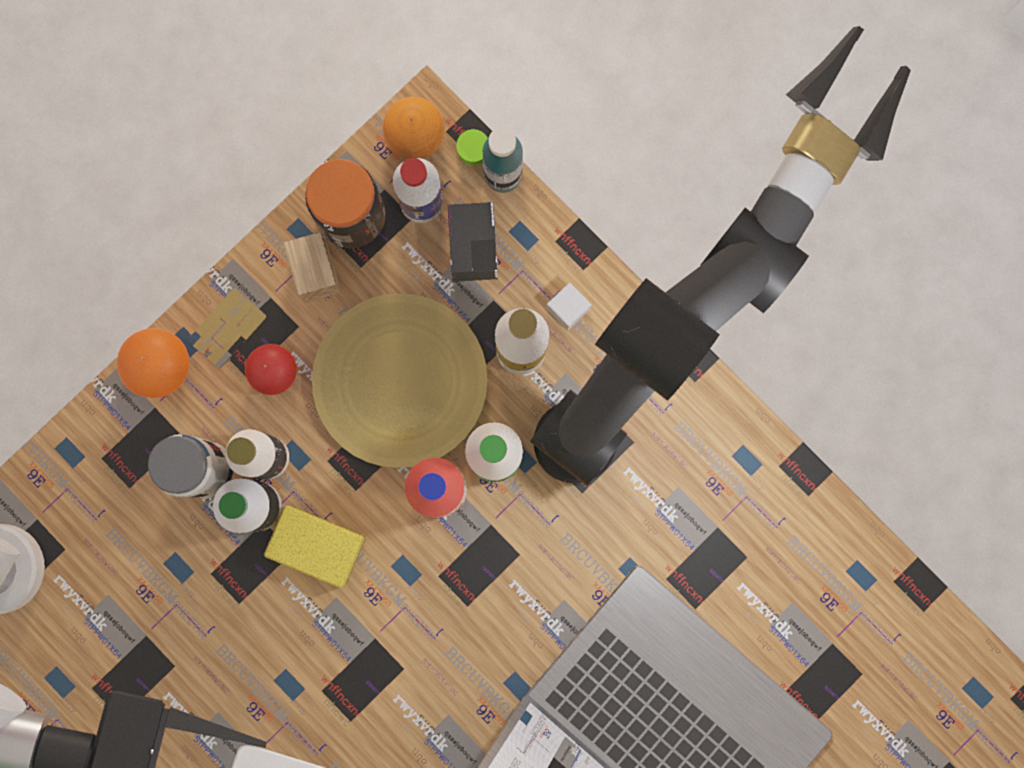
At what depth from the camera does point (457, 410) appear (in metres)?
1.614

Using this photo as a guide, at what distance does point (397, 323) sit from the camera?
1.627 meters

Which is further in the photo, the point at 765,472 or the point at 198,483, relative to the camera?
the point at 765,472

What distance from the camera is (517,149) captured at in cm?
153.4

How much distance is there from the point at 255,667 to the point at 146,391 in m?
0.351

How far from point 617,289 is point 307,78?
1.093 meters

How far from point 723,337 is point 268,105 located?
943mm

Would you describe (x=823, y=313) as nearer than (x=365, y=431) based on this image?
No

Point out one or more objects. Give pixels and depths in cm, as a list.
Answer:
- card [226, 328]: 163.3 cm
- sponge [314, 546]: 157.0 cm

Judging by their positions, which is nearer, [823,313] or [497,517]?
[497,517]

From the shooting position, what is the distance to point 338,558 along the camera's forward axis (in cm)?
156.9

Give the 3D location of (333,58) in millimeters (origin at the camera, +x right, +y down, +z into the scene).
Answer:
(-332, -606, 2499)

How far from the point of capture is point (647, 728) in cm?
157.6

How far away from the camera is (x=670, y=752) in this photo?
5.163ft

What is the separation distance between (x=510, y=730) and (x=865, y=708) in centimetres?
42.7

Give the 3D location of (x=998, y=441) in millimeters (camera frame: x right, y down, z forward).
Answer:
(881, 104, 2431)

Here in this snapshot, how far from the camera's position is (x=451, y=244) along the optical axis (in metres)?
1.583

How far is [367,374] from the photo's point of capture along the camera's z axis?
63.97 inches
